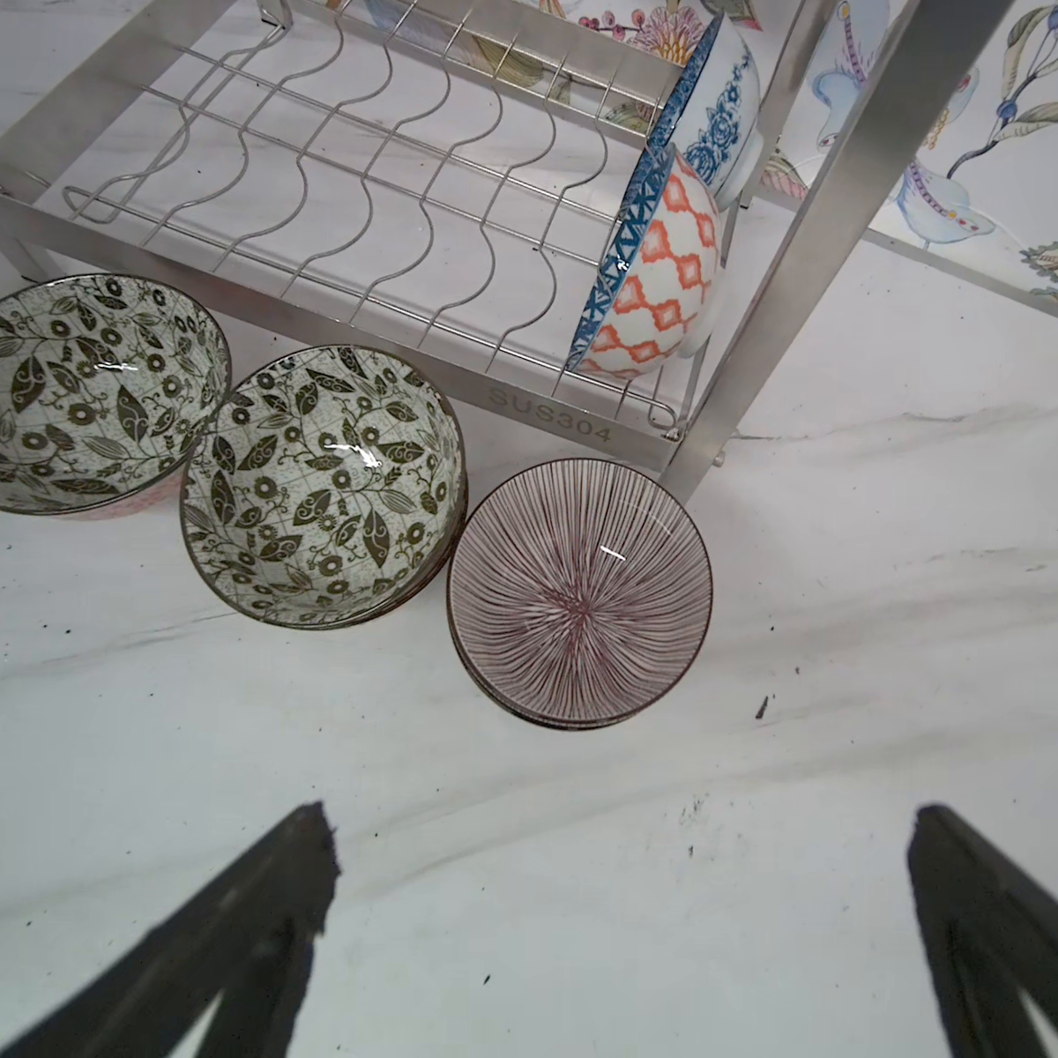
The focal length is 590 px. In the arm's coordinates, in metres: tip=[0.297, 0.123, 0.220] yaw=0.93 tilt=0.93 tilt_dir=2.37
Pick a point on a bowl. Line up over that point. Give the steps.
Bowl: at (77, 387)
Going straight down, the gripper lands at: (532, 818)
Error right in the picture ≈ -0.243 m
Error up in the picture ≈ 0.185 m
Picture right, in the arm's axes = (cos(yaw), sin(yaw)) = (cos(0.93), sin(0.93)) = (0.598, 0.802)
Picture up, in the arm's axes = (-sin(yaw), cos(yaw)) = (-0.802, 0.598)
Move = error right × picture right + error up × picture up = -0.243 × (0.598, 0.802) + 0.185 × (-0.802, 0.598) = (-0.294, -0.084) m
Target = tip + move = (0.297, 0.123) + (-0.294, -0.084) = (0.003, 0.039) m
Length of the move = √((-0.294)² + (-0.084)²) = 0.306 m
Lined up before the move (within 0.02 m)? 0.306 ≥ 0.02, so no
